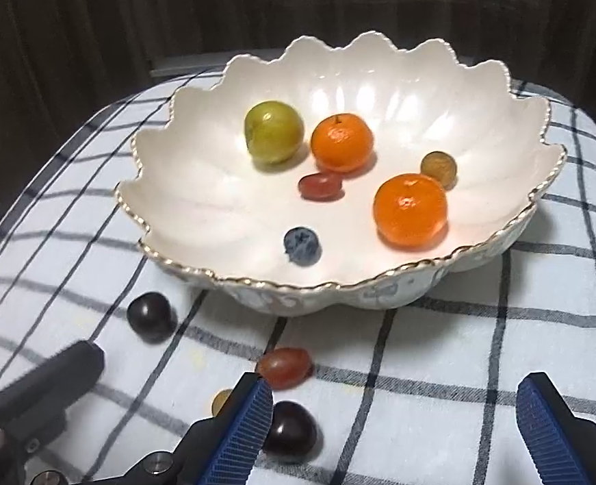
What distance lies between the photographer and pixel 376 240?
26.1cm

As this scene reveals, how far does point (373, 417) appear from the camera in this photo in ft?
0.623

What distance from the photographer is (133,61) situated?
744mm

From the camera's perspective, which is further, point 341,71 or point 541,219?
point 341,71

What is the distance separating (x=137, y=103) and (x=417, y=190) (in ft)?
1.280

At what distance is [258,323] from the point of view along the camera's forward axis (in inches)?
9.54

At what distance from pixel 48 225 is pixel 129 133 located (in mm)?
136

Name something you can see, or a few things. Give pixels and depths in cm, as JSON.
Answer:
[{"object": "red grape", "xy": [284, 366], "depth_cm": 20.6}, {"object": "dark grape", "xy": [151, 316], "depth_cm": 23.7}, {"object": "checked cloth", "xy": [423, 477], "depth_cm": 16.3}, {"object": "white scalloped bowl", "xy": [360, 65], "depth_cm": 35.5}]

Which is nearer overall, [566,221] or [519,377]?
[519,377]

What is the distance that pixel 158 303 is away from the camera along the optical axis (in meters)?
0.242

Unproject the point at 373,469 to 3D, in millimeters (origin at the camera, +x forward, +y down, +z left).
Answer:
(171, 104, -30)

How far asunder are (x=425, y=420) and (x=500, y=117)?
219mm

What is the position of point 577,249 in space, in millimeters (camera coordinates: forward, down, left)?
(227, 3, -177)

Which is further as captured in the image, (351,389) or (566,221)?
(566,221)

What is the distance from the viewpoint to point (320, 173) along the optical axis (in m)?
0.290

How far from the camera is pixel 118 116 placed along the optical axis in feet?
1.519

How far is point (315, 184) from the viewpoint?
0.942 ft

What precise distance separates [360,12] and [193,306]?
20.02 inches
